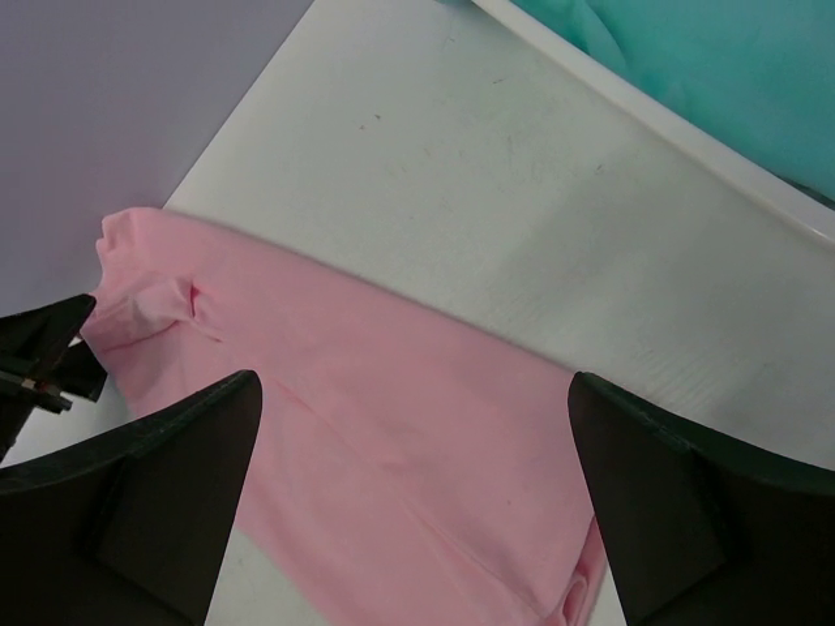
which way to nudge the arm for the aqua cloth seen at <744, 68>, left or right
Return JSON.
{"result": "right"}
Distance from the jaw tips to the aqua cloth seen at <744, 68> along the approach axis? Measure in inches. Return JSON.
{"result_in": 5.4}
